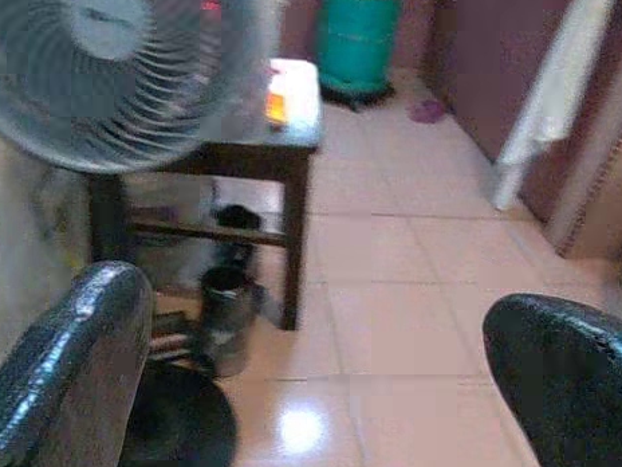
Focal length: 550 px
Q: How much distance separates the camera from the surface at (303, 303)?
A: 114.5 cm
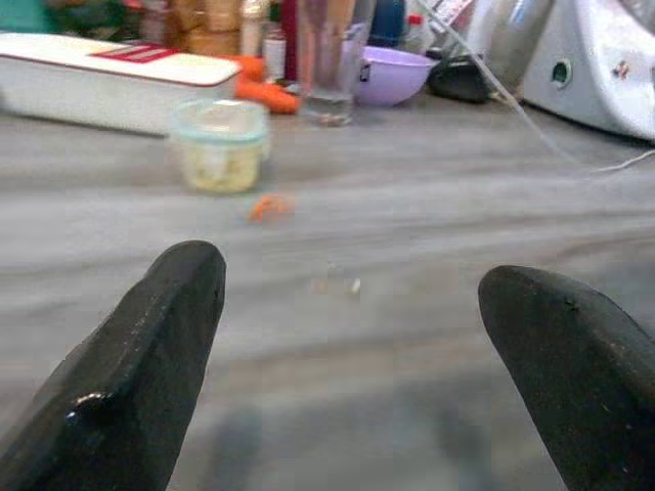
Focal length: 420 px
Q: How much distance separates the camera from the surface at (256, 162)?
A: 27.1 cm
